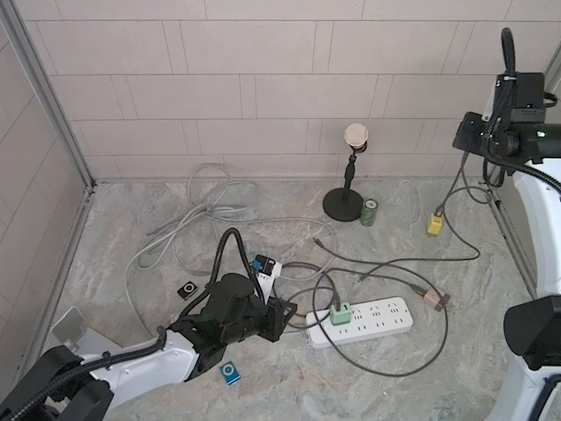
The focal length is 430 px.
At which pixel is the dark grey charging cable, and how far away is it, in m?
(382, 268), 1.022 m
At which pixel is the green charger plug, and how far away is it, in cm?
(341, 316), 88.0 cm
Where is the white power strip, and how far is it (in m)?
(385, 318), 0.918 m
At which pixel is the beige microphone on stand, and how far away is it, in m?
(343, 204), 1.138 m
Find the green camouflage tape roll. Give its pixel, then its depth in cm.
(370, 207), 106.6 cm
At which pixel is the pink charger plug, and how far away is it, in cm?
(437, 300), 94.6 cm
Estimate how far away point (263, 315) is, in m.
0.75
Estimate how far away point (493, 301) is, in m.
0.97
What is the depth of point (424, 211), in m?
1.14
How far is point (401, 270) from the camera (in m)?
1.02
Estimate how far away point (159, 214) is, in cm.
112.6
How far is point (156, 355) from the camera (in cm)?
55.2
